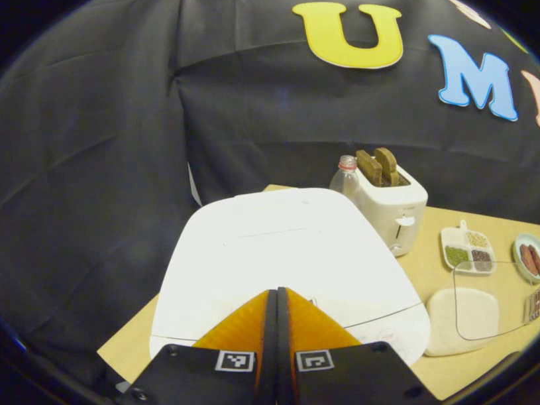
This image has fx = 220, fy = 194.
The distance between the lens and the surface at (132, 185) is 25 inches.
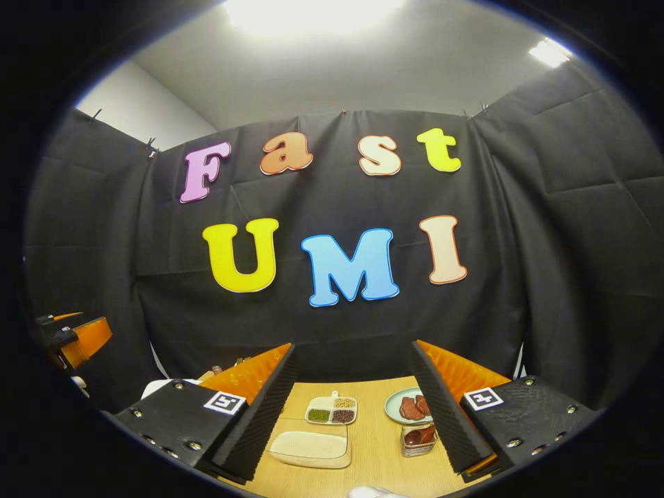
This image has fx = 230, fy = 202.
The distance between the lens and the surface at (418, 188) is 34 inches.
